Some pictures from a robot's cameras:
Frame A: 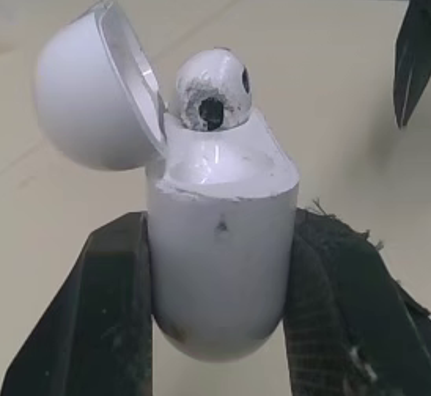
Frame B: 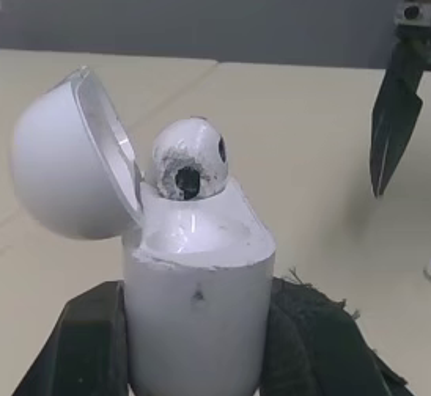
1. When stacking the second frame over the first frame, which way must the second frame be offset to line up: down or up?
up
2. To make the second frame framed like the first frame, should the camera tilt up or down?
down
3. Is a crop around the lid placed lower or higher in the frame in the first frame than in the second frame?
higher
